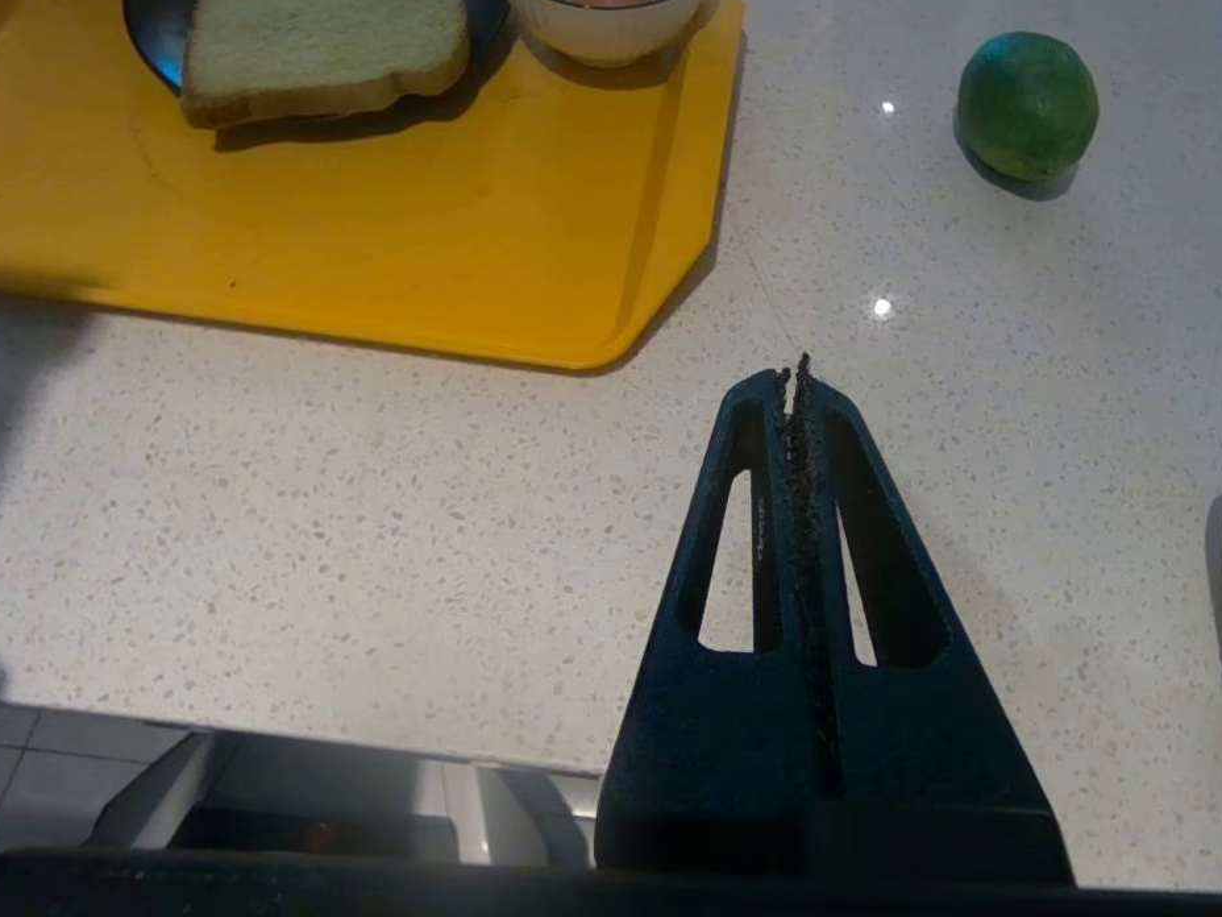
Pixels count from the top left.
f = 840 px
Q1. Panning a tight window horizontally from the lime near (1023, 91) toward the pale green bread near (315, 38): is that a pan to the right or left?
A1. left

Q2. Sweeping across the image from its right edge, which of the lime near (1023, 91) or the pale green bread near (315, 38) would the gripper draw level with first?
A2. the lime

